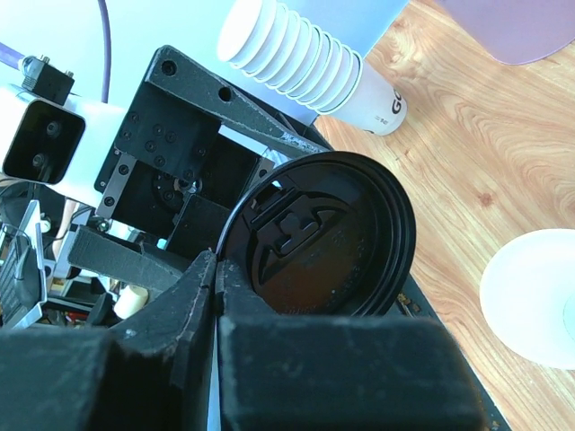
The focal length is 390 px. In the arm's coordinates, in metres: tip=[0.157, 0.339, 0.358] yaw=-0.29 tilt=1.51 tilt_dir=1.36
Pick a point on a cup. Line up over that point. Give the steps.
Cup: pixel (549, 277)
Where the gripper would land: (294, 283)
Gap right in the image ≈ 0.027 m
Gap up in the image ≈ 0.055 m
Image right, in the arm's axes = (cos(yaw), sin(yaw)) = (cos(-0.29), sin(-0.29)) = (0.958, -0.286)
Image up, in the arm's axes = (-sin(yaw), cos(yaw)) = (0.286, 0.958)
Move = gap right * image right + gap up * image up = 0.027 * (0.958, -0.286) + 0.055 * (0.286, 0.958) = (0.042, 0.045) m
Target = tip + move = (0.157, 0.339) + (0.042, 0.045) = (0.199, 0.384) m
Distance to move = sqrt(0.042^2 + 0.045^2) = 0.062 m
Lined up before the move (within 0.02 m)? 0.062 >= 0.02, so no
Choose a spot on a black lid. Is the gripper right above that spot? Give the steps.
Black lid: pixel (319, 233)
Where the gripper would land: (294, 283)
Gap right in the image ≈ 0.019 m
Gap up in the image ≈ 0.015 m
Image right, in the arm's axes = (cos(yaw), sin(yaw)) = (cos(-0.29), sin(-0.29)) = (0.958, -0.286)
Image up, in the arm's axes = (-sin(yaw), cos(yaw)) = (0.286, 0.958)
Move = gap right * image right + gap up * image up = 0.019 * (0.958, -0.286) + 0.015 * (0.286, 0.958) = (0.022, 0.009) m
Target = tip + move = (0.157, 0.339) + (0.022, 0.009) = (0.179, 0.348) m
Distance to move = sqrt(0.022^2 + 0.009^2) = 0.024 m
Lined up (within 0.02 m)? 0.024 >= 0.02, so no
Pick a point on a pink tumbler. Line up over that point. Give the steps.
Pink tumbler: pixel (523, 29)
Where the gripper would land: (294, 283)
Gap right in the image ≈ 0.103 m
Gap up in the image ≈ 0.288 m
Image right, in the arm's axes = (cos(yaw), sin(yaw)) = (cos(-0.29), sin(-0.29)) = (0.958, -0.286)
Image up, in the arm's axes = (-sin(yaw), cos(yaw)) = (0.286, 0.958)
Move = gap right * image right + gap up * image up = 0.103 * (0.958, -0.286) + 0.288 * (0.286, 0.958) = (0.181, 0.246) m
Target = tip + move = (0.157, 0.339) + (0.181, 0.246) = (0.338, 0.585) m
Distance to move = sqrt(0.181^2 + 0.246^2) = 0.305 m
Lined up before the move (within 0.02 m)? 0.305 >= 0.02, so no
